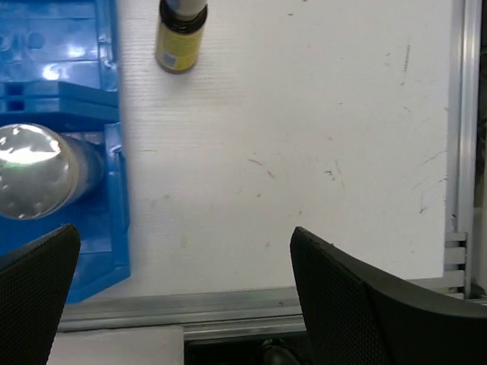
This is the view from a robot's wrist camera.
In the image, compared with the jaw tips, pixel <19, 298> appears lower.
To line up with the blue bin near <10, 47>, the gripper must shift left.
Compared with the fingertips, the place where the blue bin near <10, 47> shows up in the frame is higher.
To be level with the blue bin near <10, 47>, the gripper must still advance 24.5 cm.
